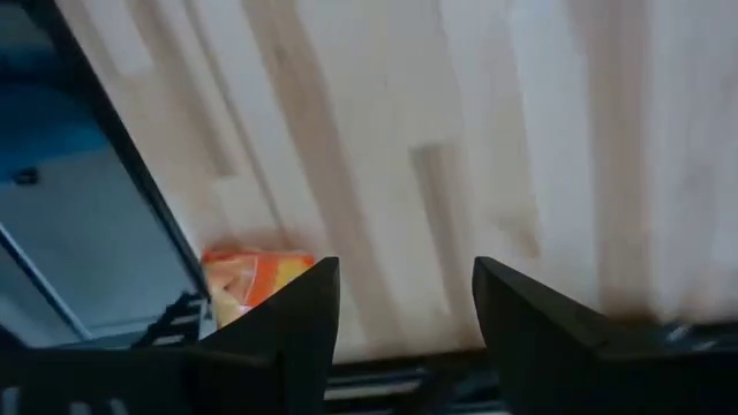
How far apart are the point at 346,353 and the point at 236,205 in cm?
16.7

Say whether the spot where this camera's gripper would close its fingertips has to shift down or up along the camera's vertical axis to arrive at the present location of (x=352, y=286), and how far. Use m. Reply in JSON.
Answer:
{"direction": "down", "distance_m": 0.045}

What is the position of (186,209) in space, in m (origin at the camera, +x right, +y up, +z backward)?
(-0.145, 0.000, -0.288)

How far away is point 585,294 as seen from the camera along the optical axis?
0.966ft

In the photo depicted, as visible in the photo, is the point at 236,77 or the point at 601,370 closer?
the point at 601,370

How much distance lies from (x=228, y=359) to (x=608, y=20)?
259 mm

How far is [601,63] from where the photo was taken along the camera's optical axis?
222 mm

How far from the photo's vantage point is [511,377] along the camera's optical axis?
8.3 centimetres

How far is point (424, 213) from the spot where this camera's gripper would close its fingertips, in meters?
0.167

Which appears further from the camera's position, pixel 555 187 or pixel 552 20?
pixel 555 187

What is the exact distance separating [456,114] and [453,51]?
38mm

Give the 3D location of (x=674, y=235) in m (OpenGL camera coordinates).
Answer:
(0.218, -0.019, -0.269)

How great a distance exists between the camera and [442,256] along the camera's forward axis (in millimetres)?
286

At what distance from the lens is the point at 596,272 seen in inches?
11.24

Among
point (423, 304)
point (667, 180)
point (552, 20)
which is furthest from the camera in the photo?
point (423, 304)

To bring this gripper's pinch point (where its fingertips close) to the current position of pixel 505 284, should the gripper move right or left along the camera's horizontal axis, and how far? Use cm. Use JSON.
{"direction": "right", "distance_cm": 2.0}

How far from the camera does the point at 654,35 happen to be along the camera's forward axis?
8.40 inches

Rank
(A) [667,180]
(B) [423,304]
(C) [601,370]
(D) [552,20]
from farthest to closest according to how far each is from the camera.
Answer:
1. (B) [423,304]
2. (A) [667,180]
3. (D) [552,20]
4. (C) [601,370]

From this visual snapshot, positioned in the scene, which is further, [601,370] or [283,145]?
[283,145]

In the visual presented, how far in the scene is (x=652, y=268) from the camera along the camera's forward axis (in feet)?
0.922

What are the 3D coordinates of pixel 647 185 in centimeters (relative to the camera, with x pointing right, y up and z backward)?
(18.7, 1.7, -25.3)

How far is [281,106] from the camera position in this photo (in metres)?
0.248

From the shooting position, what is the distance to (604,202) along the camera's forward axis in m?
0.261

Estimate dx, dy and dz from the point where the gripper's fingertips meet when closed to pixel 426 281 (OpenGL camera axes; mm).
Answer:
(32, -40, -190)

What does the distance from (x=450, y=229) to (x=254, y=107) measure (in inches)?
6.41

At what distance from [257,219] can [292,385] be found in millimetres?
236
